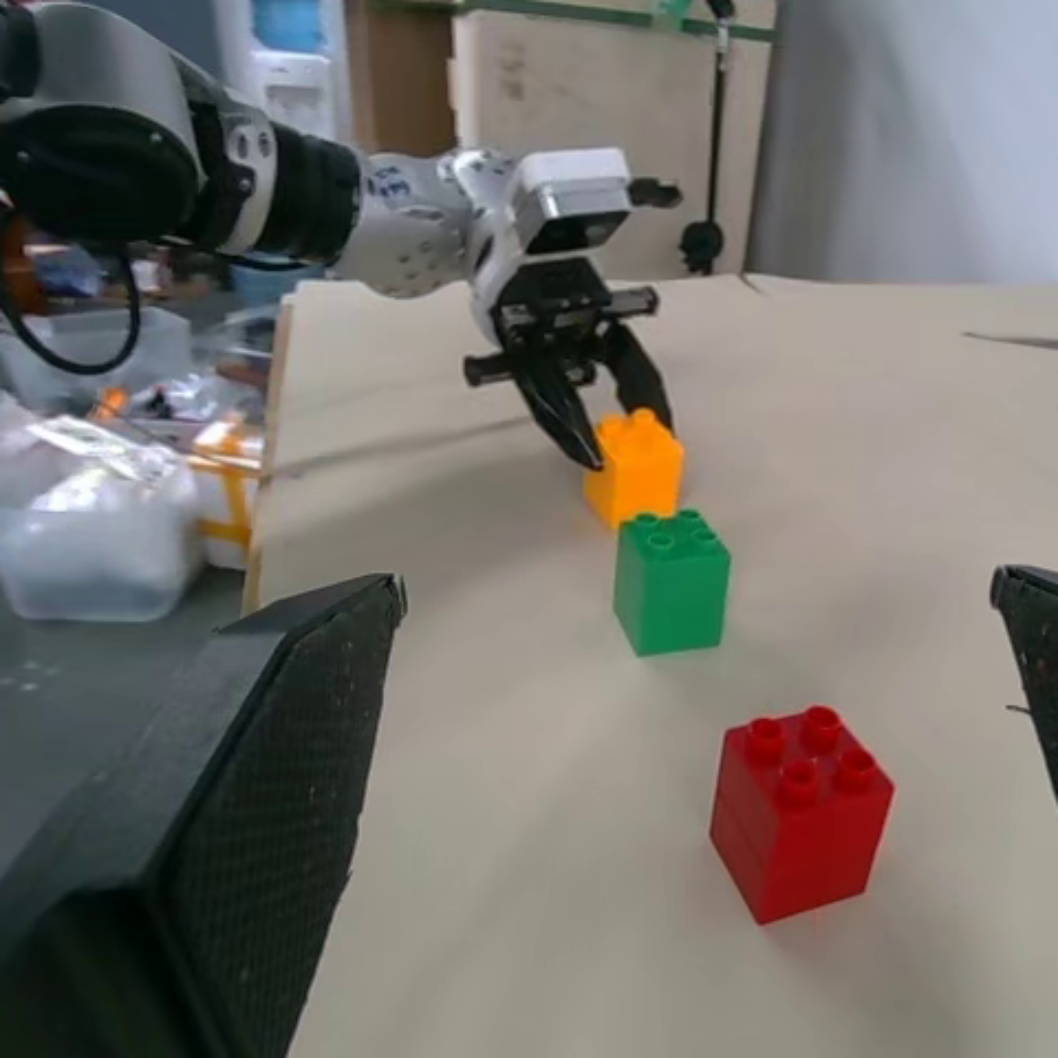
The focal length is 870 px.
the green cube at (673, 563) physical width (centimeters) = 4.1
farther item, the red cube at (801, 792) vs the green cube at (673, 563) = green cube
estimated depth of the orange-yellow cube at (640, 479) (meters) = 0.367
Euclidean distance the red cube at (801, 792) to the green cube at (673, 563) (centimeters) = 10.8
